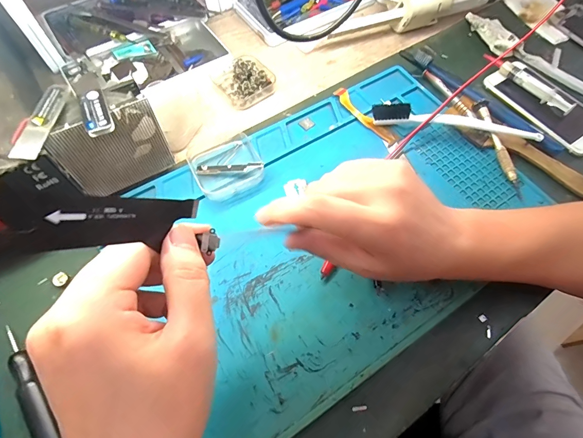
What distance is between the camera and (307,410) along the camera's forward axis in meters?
0.242

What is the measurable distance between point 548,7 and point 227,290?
57.0 cm

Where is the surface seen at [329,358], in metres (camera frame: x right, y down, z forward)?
(0.029, 0.107, 0.258)

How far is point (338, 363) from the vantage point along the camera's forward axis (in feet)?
0.841

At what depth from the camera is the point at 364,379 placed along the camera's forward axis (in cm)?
25.1

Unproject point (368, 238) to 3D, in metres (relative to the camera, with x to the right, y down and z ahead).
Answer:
(0.047, 0.012, 0.203)

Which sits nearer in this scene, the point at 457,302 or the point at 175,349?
the point at 175,349

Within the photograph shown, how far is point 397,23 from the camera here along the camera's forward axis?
43.6 cm

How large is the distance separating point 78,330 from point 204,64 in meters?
0.349

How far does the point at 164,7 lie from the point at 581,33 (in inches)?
21.35

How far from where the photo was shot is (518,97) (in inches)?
14.75

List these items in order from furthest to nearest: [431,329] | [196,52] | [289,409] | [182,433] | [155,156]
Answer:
[196,52]
[155,156]
[431,329]
[289,409]
[182,433]

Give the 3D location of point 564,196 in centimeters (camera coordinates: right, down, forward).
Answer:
(26.7, -2.2, 32.1)

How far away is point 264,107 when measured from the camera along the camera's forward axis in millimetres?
390

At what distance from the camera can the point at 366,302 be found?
277 millimetres

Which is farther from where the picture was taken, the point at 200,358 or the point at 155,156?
the point at 155,156

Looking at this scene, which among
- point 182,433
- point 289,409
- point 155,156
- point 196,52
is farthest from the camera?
point 196,52

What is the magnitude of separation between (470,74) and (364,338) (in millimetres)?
328

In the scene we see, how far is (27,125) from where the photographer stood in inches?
9.83

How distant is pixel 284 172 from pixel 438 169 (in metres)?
0.156

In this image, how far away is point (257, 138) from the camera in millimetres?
353

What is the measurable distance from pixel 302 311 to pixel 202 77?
28.7 centimetres

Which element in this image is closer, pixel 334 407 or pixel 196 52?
pixel 334 407
